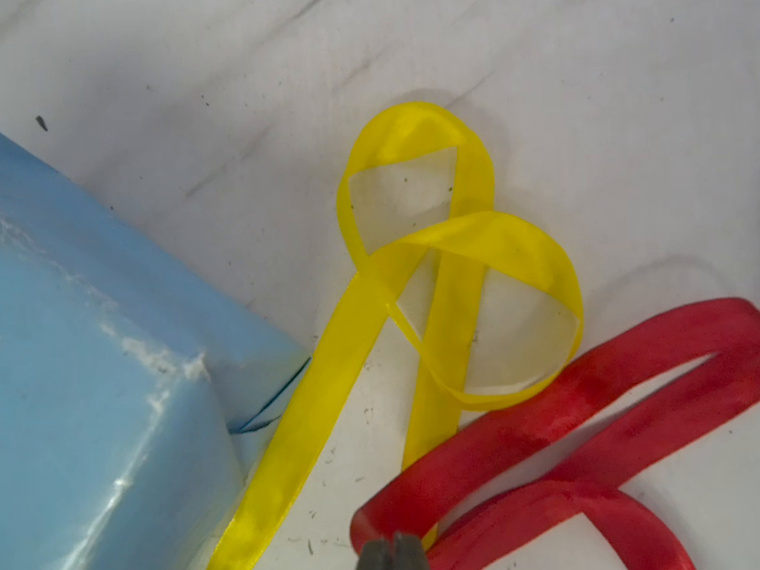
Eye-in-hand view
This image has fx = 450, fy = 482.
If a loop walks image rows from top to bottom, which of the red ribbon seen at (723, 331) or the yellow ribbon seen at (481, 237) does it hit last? The red ribbon.
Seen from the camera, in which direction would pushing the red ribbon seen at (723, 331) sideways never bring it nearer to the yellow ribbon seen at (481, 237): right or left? Right.
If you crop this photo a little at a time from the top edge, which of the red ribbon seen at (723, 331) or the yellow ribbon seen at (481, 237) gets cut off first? The yellow ribbon.
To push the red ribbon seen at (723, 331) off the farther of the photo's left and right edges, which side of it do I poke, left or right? Right.
